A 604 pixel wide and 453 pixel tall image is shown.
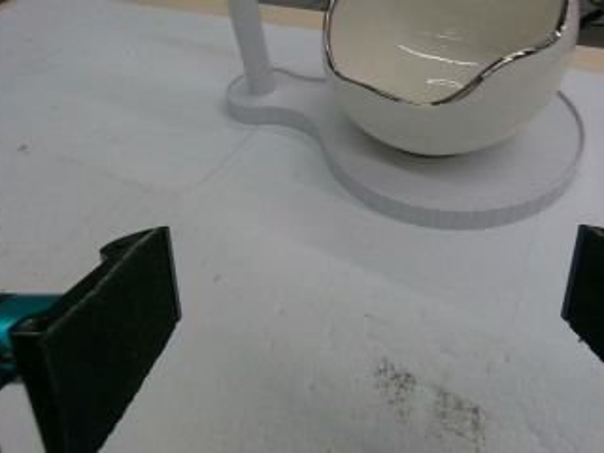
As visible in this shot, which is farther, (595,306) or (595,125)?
(595,125)

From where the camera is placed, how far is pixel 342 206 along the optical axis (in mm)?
252

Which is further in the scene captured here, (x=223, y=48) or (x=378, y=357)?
(x=223, y=48)

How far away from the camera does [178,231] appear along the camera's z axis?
257 millimetres

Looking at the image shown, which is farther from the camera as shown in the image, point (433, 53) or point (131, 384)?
point (433, 53)

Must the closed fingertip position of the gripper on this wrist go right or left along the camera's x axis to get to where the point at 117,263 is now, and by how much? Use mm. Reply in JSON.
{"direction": "left", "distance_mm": 48}

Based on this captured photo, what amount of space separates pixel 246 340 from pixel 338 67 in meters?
0.158

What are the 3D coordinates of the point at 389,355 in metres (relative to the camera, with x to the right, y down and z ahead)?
(0.041, 0.060, 0.189)

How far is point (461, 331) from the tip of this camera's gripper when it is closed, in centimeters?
11.0

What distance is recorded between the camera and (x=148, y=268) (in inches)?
3.24

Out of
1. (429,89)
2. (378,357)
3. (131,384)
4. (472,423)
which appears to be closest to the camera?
(131,384)

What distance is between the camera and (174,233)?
0.841 ft

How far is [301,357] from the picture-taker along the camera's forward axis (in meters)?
0.194

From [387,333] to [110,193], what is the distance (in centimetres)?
20.8

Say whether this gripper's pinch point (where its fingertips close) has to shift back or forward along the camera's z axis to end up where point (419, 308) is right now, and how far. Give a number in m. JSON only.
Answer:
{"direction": "forward", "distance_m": 0.091}

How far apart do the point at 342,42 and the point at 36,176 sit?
24.0cm

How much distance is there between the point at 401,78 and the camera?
0.277 metres

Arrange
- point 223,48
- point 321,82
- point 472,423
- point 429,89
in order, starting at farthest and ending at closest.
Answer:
point 223,48 → point 321,82 → point 429,89 → point 472,423

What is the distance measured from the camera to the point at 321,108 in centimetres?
29.3

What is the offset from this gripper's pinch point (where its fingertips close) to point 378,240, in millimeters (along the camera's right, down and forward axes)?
(28, 2, 120)

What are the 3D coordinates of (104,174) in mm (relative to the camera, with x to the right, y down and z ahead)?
(-140, -37, 301)

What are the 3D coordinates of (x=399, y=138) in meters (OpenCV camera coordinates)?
(0.053, -0.047, 0.218)

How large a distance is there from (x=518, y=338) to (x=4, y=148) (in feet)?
1.281

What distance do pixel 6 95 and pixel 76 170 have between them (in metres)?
0.167

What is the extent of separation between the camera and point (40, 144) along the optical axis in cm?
33.8

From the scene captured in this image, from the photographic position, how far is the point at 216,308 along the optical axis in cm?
21.8

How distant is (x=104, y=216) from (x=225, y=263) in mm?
97
